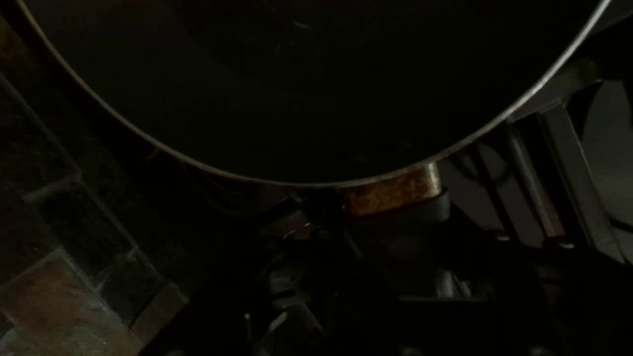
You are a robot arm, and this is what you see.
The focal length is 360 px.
Q: In the actual world, point (190, 99) is how far from point (67, 258)? (in centimeters)
A: ~15.2 centimetres
Q: Is point (287, 180) further back in the scene than point (67, 258)? Write 1 for yes and 0 for no.
A: 0
Q: From where the camera stands, is point (278, 306) or point (190, 99) closer?
A: point (278, 306)
Q: How far off is point (353, 79) from whoever took this picture? (in centimeters)
A: ~15.6 centimetres
Q: If you measured straight from point (353, 79) to point (278, 306) with a ruler, what would you get? (in centimeters)
A: ~9.6 centimetres
Q: Estimate the distance that separates point (108, 71) and point (287, 180). (in centimeters)
A: ~7.6 centimetres
Q: Could you estimate how far point (108, 71) is from the camera? (in centimeters)
A: ~13.1 centimetres
Q: What's the depth to point (145, 85)? (in centimeters)
A: ~13.9 centimetres
